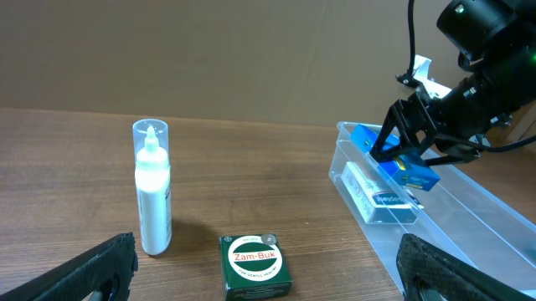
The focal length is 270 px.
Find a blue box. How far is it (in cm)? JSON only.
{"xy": [408, 170], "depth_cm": 35.0}
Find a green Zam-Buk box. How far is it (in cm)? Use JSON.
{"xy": [257, 279], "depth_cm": 25.6}
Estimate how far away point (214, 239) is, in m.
0.321
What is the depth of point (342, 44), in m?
0.590
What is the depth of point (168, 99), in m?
0.563
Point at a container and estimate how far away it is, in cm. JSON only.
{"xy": [466, 222], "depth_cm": 35.3}
